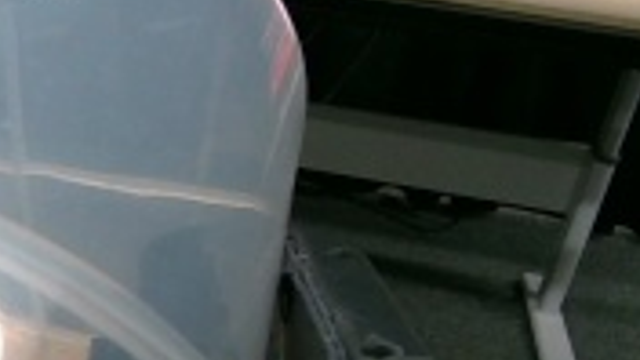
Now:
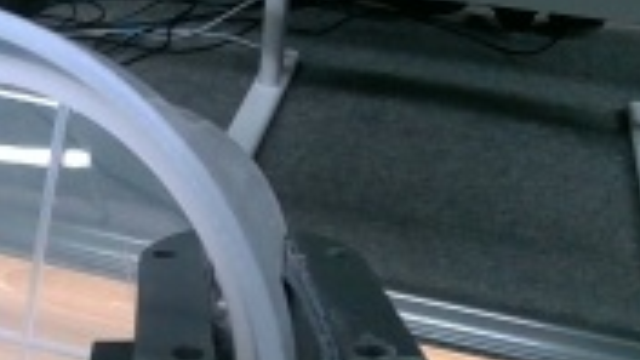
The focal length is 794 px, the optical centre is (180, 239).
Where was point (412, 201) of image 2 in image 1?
hidden
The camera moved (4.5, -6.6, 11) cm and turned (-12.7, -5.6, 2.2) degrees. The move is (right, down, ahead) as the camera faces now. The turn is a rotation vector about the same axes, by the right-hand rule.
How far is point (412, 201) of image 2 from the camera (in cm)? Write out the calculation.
In image 1: hidden, so can't triangulate
Estimated depth ~ 145.2 cm
